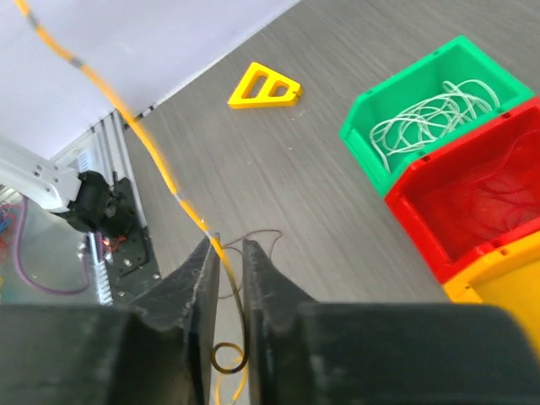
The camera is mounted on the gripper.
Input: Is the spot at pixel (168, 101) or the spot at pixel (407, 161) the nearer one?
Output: the spot at pixel (407, 161)
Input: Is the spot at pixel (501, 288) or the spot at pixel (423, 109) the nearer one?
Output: the spot at pixel (501, 288)
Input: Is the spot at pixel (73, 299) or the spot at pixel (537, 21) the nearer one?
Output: the spot at pixel (537, 21)
